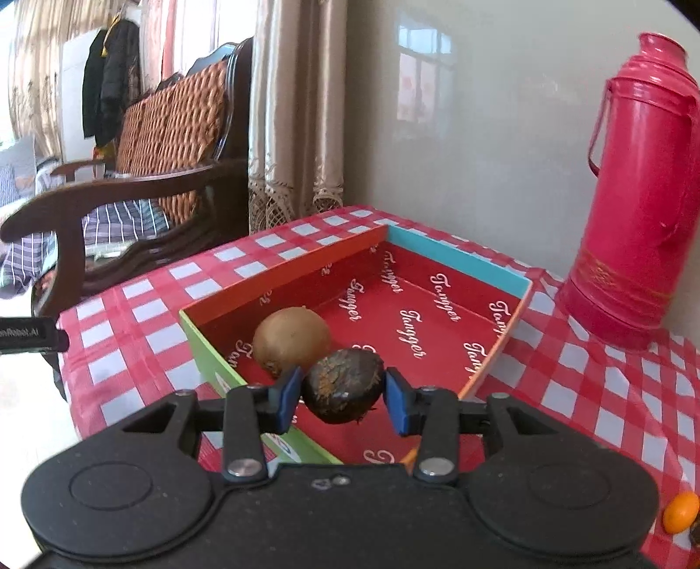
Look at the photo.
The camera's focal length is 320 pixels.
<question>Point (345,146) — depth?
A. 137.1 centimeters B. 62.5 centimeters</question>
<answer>B</answer>
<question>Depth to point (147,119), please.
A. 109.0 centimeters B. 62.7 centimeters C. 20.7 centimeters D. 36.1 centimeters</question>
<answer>A</answer>
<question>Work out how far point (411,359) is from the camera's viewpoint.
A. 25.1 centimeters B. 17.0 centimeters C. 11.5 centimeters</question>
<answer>A</answer>
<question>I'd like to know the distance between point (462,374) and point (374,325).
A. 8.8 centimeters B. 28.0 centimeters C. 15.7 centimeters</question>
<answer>A</answer>
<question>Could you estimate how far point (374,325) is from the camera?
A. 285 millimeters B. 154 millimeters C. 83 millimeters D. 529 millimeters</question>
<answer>A</answer>
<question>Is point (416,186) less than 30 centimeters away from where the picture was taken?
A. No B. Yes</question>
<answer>A</answer>
